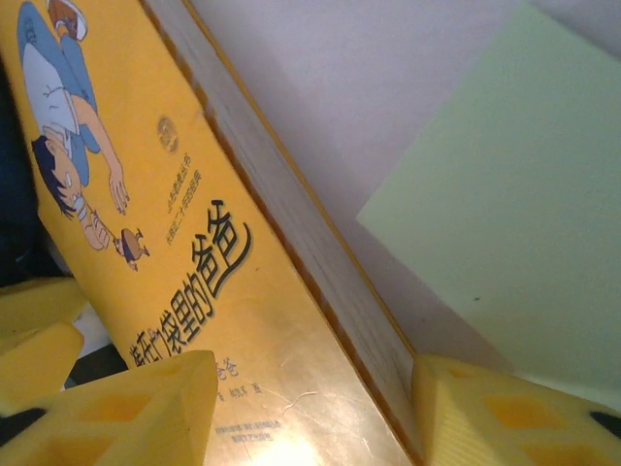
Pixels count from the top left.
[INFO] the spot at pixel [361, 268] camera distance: 99 mm
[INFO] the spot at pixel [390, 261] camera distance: 94 mm
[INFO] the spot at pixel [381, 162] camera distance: 87 mm
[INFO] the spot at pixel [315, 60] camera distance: 89 mm
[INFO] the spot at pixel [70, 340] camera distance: 159 mm
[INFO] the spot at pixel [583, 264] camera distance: 70 mm
